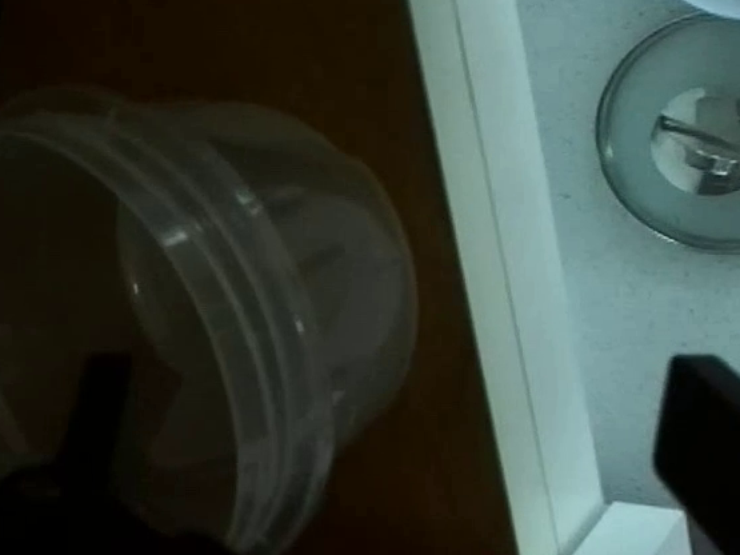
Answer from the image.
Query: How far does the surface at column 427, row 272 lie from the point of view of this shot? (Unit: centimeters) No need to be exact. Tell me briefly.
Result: The surface at column 427, row 272 sits 24 centimeters from the camera.
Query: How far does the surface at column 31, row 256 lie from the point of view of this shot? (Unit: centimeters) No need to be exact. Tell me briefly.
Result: The surface at column 31, row 256 sits 22 centimeters from the camera.
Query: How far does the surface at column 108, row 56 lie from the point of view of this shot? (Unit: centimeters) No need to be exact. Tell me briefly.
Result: The surface at column 108, row 56 sits 27 centimeters from the camera.
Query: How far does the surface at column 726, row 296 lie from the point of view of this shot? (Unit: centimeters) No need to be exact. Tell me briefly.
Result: The surface at column 726, row 296 sits 77 centimeters from the camera.
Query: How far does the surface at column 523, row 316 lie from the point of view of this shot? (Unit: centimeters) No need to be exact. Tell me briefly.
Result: The surface at column 523, row 316 sits 26 centimeters from the camera.
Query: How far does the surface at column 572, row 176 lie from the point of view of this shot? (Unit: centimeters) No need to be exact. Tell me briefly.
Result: The surface at column 572, row 176 sits 80 centimeters from the camera.
